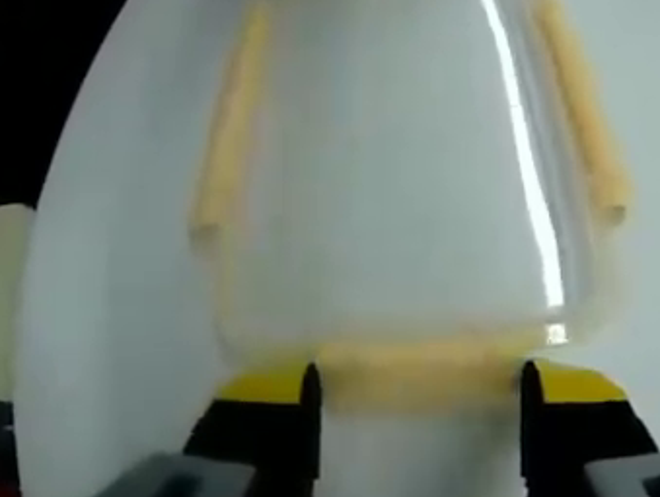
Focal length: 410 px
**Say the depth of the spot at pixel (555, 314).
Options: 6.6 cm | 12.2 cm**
12.2 cm

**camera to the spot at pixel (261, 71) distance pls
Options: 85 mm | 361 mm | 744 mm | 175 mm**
175 mm

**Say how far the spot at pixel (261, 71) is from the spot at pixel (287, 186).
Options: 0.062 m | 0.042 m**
0.062 m

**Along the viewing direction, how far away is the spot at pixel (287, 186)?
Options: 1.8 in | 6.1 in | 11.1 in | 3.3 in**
6.1 in

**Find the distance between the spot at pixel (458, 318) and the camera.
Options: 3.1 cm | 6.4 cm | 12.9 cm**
12.9 cm

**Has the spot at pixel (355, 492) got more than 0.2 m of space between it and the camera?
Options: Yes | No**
No

